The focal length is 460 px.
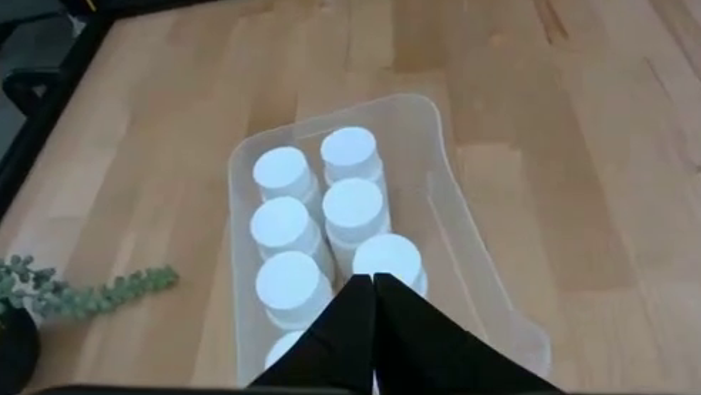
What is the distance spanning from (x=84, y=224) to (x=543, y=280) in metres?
0.38

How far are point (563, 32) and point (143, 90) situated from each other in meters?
0.44

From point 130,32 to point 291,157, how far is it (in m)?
0.44

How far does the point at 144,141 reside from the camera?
455mm

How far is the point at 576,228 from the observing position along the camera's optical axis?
1.054 feet

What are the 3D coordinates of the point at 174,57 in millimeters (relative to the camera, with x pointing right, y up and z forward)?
(-212, 167, 543)

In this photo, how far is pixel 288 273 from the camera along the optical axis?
24.7cm

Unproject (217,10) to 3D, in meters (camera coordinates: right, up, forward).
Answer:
(-0.174, 0.242, 0.595)

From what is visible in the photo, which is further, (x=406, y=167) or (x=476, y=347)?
(x=406, y=167)

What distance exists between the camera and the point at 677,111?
372 mm

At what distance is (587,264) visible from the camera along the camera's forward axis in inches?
11.99

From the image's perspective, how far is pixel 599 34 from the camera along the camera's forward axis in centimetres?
44.2

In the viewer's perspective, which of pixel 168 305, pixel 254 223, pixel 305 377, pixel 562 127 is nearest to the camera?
pixel 305 377

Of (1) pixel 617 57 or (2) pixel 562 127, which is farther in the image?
(1) pixel 617 57

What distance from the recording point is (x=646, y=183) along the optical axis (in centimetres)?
33.6

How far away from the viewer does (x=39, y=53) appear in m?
2.30

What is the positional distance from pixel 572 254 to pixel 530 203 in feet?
0.15

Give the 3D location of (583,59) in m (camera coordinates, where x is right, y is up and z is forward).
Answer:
(0.204, 0.121, 0.425)

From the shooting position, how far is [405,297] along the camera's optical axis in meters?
0.09

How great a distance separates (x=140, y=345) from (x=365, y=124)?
223 mm

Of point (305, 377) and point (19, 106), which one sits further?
point (19, 106)

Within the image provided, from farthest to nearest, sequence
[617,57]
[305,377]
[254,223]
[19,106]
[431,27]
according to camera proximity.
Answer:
1. [19,106]
2. [431,27]
3. [617,57]
4. [254,223]
5. [305,377]

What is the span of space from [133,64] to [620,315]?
555mm
